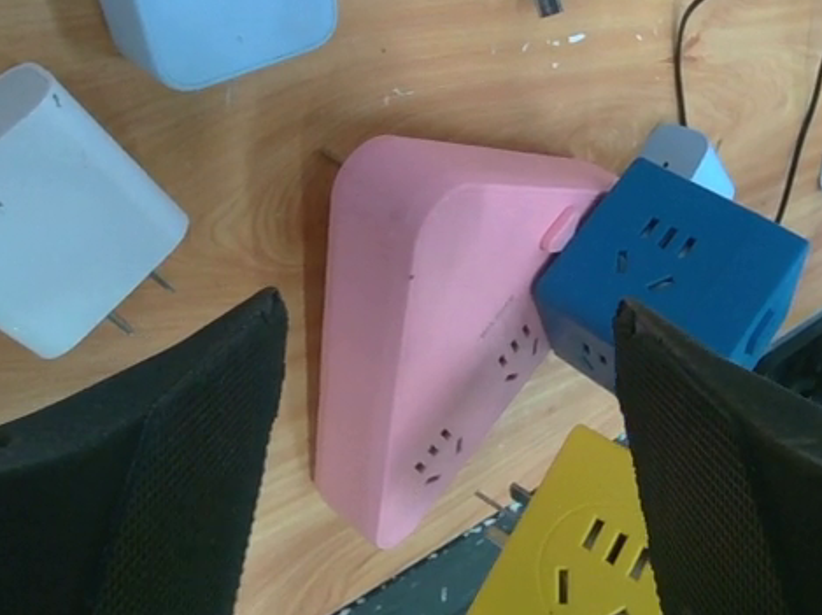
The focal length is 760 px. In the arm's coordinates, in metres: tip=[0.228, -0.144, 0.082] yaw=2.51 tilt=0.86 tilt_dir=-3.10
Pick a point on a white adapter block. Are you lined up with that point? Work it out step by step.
White adapter block: at (14, 209)
Spot straight below the gripper: (256, 191)
Offset right in the image ≈ -0.062 m
Offset up in the image ≈ 0.020 m (as if seen from straight overhead; perspective puts the point's pixel below the landing spot)
Image right, in the arm's axes = (cos(yaw), sin(yaw)) = (cos(2.51), sin(2.51)) = (-0.807, 0.590)
Image up, in the arm's axes = (-sin(yaw), cos(yaw)) = (-0.590, -0.807)
Move = offset right × image right + offset up × image up = -0.062 × (-0.807, 0.590) + 0.020 × (-0.590, -0.807) = (0.038, -0.053) m
Goal = tip + move = (0.228, -0.144) + (0.038, -0.053) = (0.266, -0.197) m
Distance to move = √(0.038² + (-0.053)²) = 0.065 m
Lined up (within 0.02 m)? 0.065 ≥ 0.02, so no
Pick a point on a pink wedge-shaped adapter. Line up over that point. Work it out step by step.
Pink wedge-shaped adapter: at (458, 214)
Spot straight below the gripper: (256, 191)
Offset right in the image ≈ 0.029 m
Offset up in the image ≈ 0.001 m
Image right, in the arm's axes = (cos(yaw), sin(yaw)) = (cos(2.51), sin(2.51)) = (-0.807, 0.590)
Image up, in the arm's axes = (-sin(yaw), cos(yaw)) = (-0.590, -0.807)
Move = offset right × image right + offset up × image up = 0.029 × (-0.807, 0.590) + 0.001 × (-0.590, -0.807) = (-0.024, 0.016) m
Goal = tip + move = (0.228, -0.144) + (-0.024, 0.016) = (0.204, -0.128) m
Distance to move = √((-0.024)² + 0.016²) = 0.029 m
Lined up before the move (within 0.02 m)? 0.029 ≥ 0.02, so no
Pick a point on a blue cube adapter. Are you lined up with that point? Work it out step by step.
Blue cube adapter: at (673, 249)
Spot straight below the gripper: (256, 191)
Offset right in the image ≈ 0.098 m
Offset up in the image ≈ -0.022 m
Image right, in the arm's axes = (cos(yaw), sin(yaw)) = (cos(2.51), sin(2.51)) = (-0.807, 0.590)
Image up, in the arm's axes = (-sin(yaw), cos(yaw)) = (-0.590, -0.807)
Move = offset right × image right + offset up × image up = 0.098 × (-0.807, 0.590) + (-0.022) × (-0.590, -0.807) = (-0.066, 0.076) m
Goal = tip + move = (0.228, -0.144) + (-0.066, 0.076) = (0.162, -0.068) m
Distance to move = √((-0.066)² + 0.076²) = 0.101 m
Lined up (within 0.02 m)? 0.101 ≥ 0.02, so no
